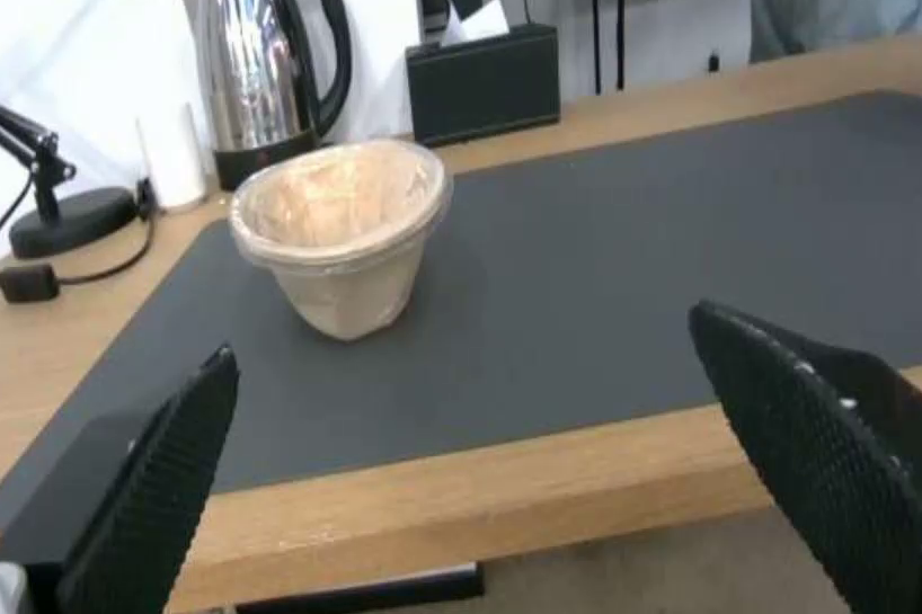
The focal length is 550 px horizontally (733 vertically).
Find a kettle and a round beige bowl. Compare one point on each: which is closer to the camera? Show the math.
Kettle: at (266, 112), depth ≈ 69.8 cm
Round beige bowl: at (337, 219), depth ≈ 45.1 cm
Depths: 45.1 < 69.8
Closer: round beige bowl
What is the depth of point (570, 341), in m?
0.311
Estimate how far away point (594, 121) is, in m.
0.709
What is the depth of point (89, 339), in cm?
43.8
